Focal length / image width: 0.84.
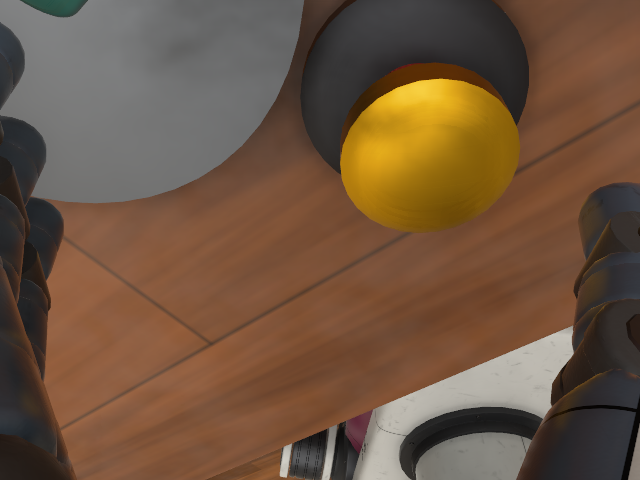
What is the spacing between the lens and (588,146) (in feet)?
0.744

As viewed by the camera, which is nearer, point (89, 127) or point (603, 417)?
point (603, 417)

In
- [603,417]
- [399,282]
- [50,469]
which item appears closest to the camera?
[50,469]

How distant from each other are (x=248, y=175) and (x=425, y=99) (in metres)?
0.106

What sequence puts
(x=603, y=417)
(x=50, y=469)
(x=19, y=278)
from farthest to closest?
(x=19, y=278), (x=603, y=417), (x=50, y=469)

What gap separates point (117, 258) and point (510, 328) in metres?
0.212

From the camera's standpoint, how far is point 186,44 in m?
0.181

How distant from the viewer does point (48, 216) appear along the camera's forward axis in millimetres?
139

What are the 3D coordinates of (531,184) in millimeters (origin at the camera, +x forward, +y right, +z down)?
(239, 93, -24)

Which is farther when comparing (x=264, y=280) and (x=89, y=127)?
(x=264, y=280)

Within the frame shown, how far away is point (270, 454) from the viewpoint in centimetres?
177.1

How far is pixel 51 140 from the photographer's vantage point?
0.206m

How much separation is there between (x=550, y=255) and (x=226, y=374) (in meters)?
0.197

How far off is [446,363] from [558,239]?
0.103 meters

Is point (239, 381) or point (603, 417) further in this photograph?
point (239, 381)

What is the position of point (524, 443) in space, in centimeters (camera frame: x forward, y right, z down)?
(61.4, 23.2, 23.1)

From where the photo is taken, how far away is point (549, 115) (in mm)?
218

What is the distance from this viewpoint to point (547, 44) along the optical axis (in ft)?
0.657

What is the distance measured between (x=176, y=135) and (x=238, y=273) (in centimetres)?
9.4

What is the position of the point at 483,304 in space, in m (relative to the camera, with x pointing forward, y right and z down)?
(0.287, 0.087, 0.034)

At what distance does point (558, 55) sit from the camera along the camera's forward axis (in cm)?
20.3

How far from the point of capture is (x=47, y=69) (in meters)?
0.188

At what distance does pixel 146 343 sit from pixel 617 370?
10.86 inches
